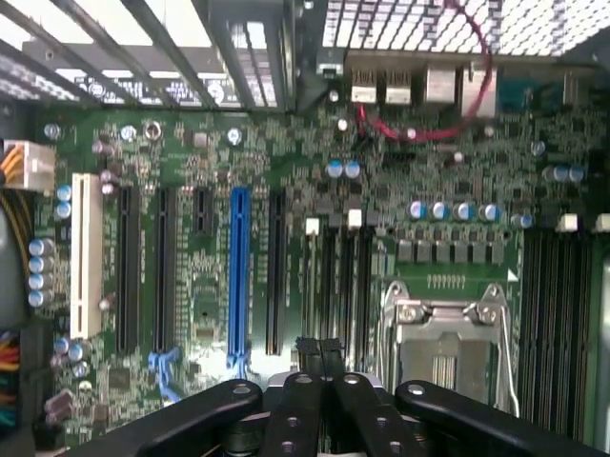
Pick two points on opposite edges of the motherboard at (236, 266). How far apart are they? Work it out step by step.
Actual size ≈ 26.3 cm
Edges: (53, 277), (522, 250)
Size in the image = √((522 - 53)² + (277 - 250)²) = 470 px
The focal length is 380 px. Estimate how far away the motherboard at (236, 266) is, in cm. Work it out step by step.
Depth = focal length · actual size / size in the image = 380 · 26.3 / 470 = 21.3 cm
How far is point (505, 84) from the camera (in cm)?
19.5
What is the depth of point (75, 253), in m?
0.193
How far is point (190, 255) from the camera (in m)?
0.208
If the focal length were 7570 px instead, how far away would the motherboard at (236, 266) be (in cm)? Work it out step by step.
Depth = focal length · actual size / size in the image = 7570 · 26.3 / 470 = 423.6 cm
